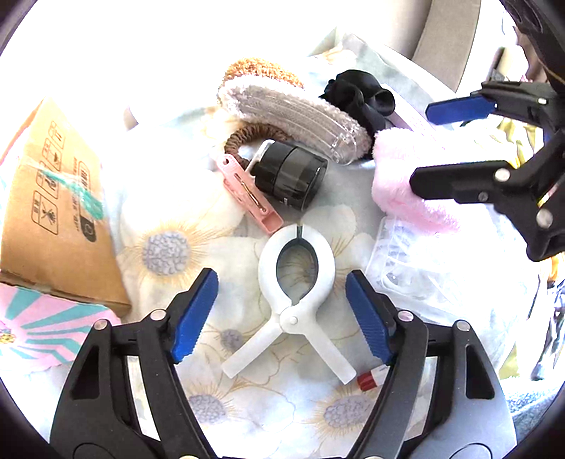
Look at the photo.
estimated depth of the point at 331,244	0.131 metres
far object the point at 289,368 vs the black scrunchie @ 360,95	The black scrunchie @ 360,95
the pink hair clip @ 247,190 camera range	0.134 metres
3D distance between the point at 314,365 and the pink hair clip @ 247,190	0.114 metres
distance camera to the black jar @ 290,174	0.124 metres
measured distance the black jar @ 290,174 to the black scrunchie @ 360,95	0.089 metres
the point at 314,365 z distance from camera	0.107 metres
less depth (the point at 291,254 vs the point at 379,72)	The point at 291,254
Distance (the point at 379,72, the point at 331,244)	0.231 metres
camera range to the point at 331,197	0.142 metres
